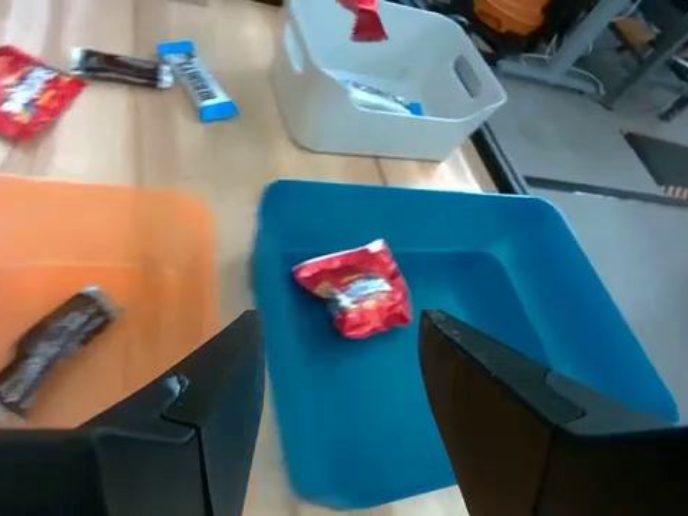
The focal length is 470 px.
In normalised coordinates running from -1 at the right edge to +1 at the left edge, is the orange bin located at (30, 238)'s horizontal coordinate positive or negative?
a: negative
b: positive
b

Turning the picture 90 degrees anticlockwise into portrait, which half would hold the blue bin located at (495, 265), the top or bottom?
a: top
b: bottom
a

